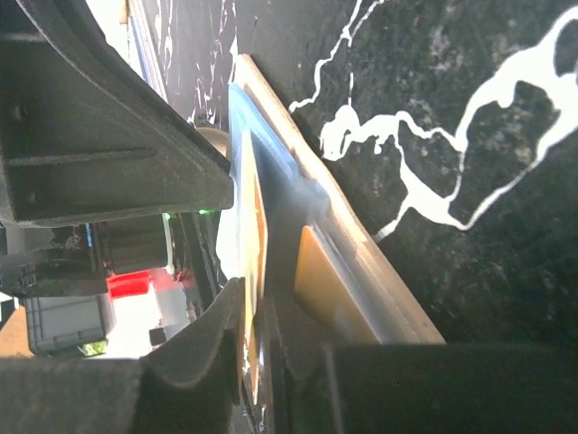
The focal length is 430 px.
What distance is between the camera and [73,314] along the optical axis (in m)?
2.04

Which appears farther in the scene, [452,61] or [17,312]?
[17,312]

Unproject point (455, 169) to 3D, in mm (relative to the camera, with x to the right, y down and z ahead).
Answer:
(29, -8, 79)

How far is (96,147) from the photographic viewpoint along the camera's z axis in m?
0.15

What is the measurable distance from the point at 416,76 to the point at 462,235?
3.1 centimetres

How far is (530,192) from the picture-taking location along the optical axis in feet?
0.22

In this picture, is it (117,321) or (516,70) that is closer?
(516,70)

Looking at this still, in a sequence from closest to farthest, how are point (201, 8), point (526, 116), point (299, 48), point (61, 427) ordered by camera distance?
point (61, 427), point (526, 116), point (299, 48), point (201, 8)

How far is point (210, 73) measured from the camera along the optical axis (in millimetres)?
219

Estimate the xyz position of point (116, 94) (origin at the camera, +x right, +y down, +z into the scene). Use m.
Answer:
(-0.058, -0.042, 0.143)

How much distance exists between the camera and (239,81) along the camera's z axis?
0.17m

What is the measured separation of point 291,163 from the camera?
0.428ft

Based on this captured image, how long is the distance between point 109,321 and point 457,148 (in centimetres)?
224.6

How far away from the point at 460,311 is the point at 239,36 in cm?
13.6

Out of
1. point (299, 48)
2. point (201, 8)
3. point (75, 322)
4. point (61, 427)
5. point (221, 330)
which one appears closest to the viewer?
point (61, 427)

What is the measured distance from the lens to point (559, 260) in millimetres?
64

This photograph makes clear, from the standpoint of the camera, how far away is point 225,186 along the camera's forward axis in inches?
6.59

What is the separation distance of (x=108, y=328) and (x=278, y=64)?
2187mm

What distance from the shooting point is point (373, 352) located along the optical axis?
0.120 feet

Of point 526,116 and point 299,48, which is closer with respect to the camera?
point 526,116

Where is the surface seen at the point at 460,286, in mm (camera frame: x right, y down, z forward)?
(32, 13, 82)

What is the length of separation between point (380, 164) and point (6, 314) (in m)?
2.65

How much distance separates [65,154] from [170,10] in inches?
7.03
